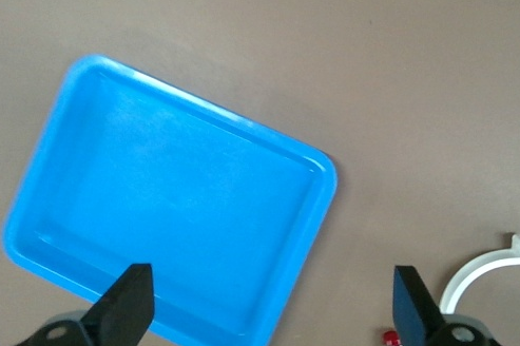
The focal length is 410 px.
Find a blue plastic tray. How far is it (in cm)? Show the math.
Position in the image: (146, 173)
Edges: (35, 153), (299, 270)
Apparent span = √((299 - 35)² + (270 - 153)²) = 289 px
Physical span ≈ 33.3 cm
Depth = focal length × physical span / apparent span = 410 × 33.3 / 289 = 47.2 cm
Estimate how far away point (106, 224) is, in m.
0.491
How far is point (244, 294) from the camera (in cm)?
48.1
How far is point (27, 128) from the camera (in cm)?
49.7
